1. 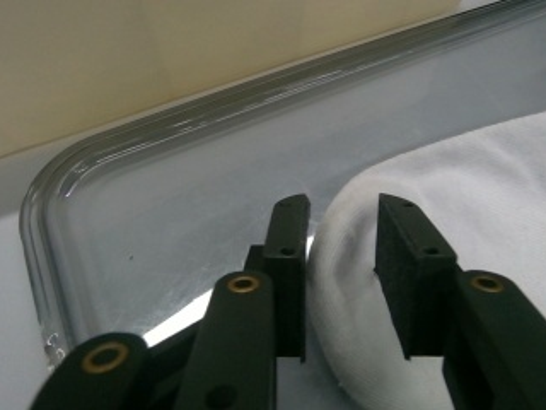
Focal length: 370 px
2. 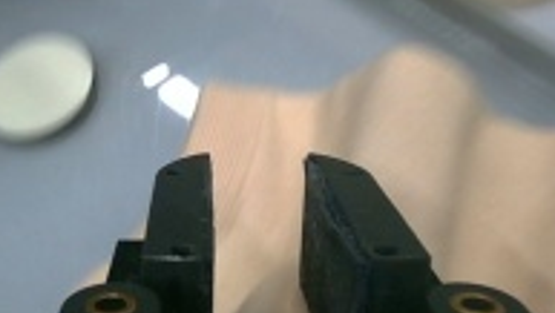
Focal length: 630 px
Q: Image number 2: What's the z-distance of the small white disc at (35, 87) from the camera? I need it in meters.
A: 0.172
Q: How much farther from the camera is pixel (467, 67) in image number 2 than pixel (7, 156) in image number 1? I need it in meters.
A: 0.028
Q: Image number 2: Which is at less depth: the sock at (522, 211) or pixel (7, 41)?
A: sock at (522, 211)
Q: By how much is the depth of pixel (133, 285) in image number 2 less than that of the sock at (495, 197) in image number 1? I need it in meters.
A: 0.056
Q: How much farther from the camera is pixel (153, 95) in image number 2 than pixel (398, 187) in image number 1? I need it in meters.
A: 0.046
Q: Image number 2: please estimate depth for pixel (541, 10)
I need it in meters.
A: 0.178
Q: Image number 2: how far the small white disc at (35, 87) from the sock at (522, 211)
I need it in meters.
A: 0.129
